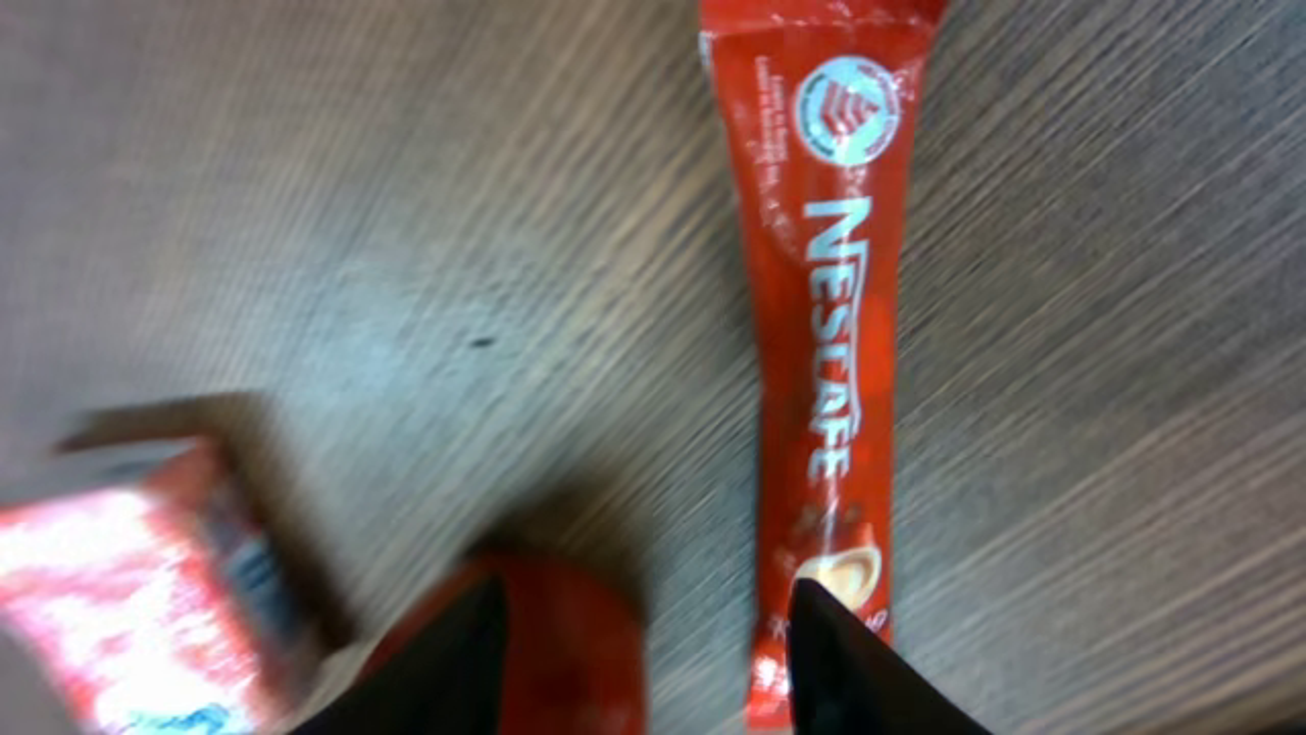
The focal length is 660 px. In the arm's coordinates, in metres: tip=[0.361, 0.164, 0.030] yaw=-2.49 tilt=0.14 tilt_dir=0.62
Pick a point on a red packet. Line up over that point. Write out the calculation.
Red packet: at (813, 60)
Spot straight below the gripper: (677, 449)
Offset right in the picture ≈ 0.019 m
Offset up in the picture ≈ 0.072 m
Picture right, in the arm's axes = (cos(yaw), sin(yaw)) = (cos(-2.49), sin(-2.49)) = (-0.795, -0.606)
Picture up, in the arm's axes = (-sin(yaw), cos(yaw)) = (0.606, -0.795)
Move = offset right × picture right + offset up × picture up = 0.019 × (-0.795, -0.606) + 0.072 × (0.606, -0.795) = (0.029, -0.069) m
New position = tip + move = (0.361, 0.164) + (0.029, -0.069) = (0.390, 0.095) m
Distance to move = √(0.029² + (-0.069)²) = 0.075 m
Lined up before moving (within 0.02 m)? 0.075 ≥ 0.02, so no
